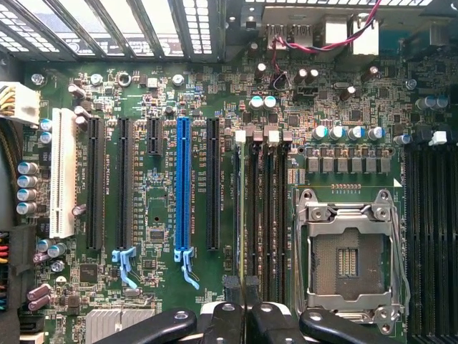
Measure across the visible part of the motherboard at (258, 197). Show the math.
True size ≈ 27.1 cm
Edge pixels: (19, 198), (405, 197)
Size in pixels = √((405 - 19)² + (198 - 197)²) = 386 px
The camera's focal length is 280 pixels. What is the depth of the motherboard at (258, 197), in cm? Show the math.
Distance from the camera = focal length × true size / size in pixels = 280 × 27.1 / 386 = 19.7 cm
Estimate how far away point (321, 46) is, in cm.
18.7
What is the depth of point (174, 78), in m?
0.20
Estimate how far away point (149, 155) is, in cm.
19.7
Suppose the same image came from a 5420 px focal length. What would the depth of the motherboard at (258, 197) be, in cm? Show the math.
Distance from the camera = focal length × true size / size in pixels = 5420 × 27.1 / 386 = 380.5 cm
